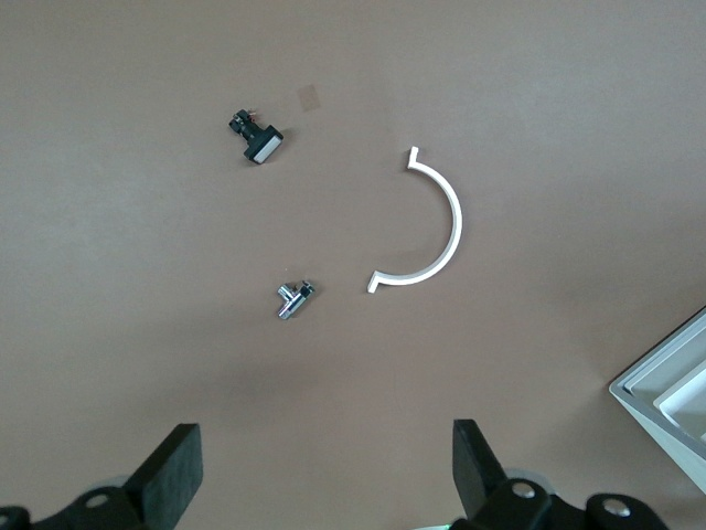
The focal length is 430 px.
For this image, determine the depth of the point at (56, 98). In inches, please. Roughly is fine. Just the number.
22
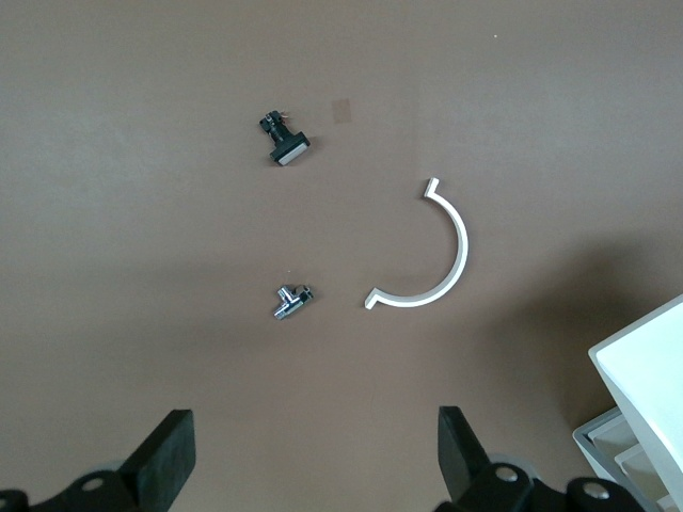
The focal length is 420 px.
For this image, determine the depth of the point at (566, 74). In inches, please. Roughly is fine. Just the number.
21
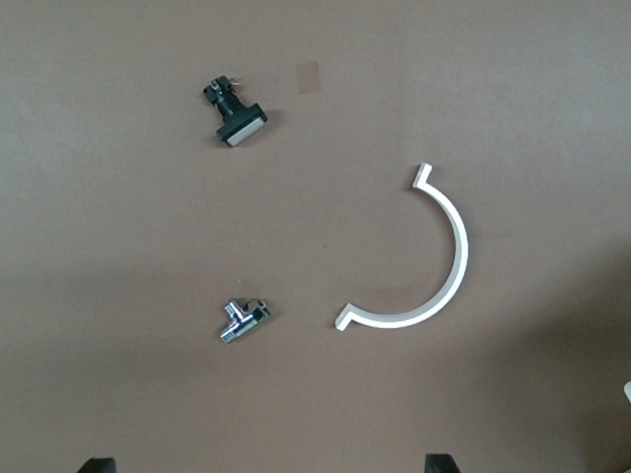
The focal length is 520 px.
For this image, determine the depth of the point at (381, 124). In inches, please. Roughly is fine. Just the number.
21
